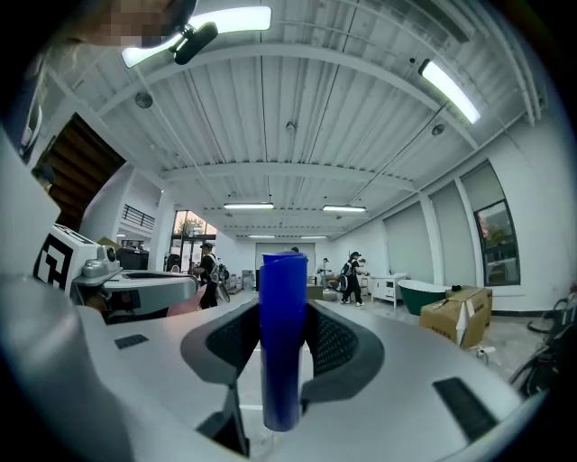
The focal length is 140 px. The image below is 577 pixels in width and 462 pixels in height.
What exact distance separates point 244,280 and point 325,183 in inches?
219.82

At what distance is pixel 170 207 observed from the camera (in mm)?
2345

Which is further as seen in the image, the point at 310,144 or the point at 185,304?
the point at 310,144

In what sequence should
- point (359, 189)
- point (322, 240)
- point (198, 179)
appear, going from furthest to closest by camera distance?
point (322, 240) → point (359, 189) → point (198, 179)

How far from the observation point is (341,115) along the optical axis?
4.297 feet

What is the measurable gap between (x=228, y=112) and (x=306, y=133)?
105.6 centimetres

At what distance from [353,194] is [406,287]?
2478mm

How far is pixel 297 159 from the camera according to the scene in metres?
2.129

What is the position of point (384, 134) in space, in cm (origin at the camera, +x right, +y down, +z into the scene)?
(144.1, -145.3, 145.8)

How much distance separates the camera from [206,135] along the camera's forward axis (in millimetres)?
1532

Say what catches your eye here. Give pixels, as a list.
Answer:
- blue bottle (284, 335)

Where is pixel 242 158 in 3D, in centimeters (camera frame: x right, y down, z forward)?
(-73.3, -128.7, 206.5)

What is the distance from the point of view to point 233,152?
191.4cm

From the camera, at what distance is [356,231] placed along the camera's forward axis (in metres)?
5.433

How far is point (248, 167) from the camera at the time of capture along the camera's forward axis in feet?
7.029

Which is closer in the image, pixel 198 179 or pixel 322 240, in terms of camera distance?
pixel 198 179

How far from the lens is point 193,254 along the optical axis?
20.615ft

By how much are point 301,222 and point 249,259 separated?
2900mm
